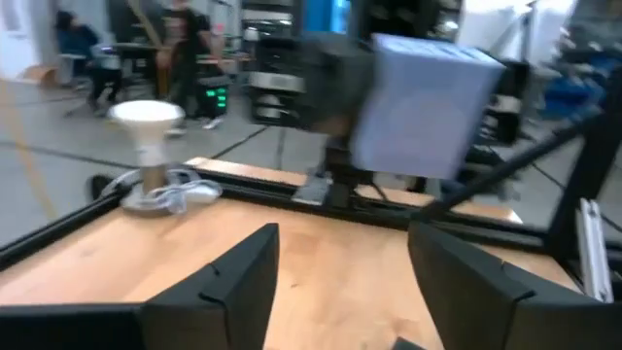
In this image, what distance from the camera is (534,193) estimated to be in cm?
276.9

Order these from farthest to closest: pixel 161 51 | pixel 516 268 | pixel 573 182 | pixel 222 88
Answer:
1. pixel 222 88
2. pixel 161 51
3. pixel 573 182
4. pixel 516 268

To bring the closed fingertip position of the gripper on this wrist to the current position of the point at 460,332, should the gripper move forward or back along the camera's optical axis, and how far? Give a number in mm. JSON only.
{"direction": "back", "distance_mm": 34}

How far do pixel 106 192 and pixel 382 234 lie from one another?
1.541ft

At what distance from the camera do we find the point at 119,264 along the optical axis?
1.300 ft

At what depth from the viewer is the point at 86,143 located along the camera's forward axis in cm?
327.3

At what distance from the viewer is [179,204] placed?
1.693 ft

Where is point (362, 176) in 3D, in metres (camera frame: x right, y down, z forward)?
(0.086, -0.003, 0.552)

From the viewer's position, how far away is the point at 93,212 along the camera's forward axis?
0.48 m

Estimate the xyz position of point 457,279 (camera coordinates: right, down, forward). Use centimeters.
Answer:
(3.5, 2.5, 7.6)

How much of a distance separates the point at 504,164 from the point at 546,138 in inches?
2.55

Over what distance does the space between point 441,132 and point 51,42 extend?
19.736 feet

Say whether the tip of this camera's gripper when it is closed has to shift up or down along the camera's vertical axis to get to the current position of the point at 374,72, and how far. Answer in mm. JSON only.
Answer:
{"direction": "up", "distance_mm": 62}

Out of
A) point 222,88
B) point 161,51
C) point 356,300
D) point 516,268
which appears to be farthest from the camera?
point 222,88

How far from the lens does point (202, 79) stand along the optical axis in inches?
180.01

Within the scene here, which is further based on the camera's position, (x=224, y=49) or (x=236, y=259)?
(x=224, y=49)

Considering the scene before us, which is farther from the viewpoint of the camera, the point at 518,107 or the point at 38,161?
the point at 38,161

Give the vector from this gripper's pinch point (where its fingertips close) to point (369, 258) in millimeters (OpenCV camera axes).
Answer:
(72, 97, 351)

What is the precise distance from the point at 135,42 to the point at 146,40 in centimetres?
12.5

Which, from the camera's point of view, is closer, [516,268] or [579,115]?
[516,268]

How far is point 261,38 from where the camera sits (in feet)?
0.65

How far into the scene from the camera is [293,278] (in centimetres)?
40.4

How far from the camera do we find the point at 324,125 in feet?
0.58

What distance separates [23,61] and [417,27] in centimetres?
606.8

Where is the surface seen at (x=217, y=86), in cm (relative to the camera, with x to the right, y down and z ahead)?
(-143.7, -137.7, 468.8)

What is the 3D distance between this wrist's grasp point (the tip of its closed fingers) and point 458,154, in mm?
74

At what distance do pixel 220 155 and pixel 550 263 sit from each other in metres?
3.09
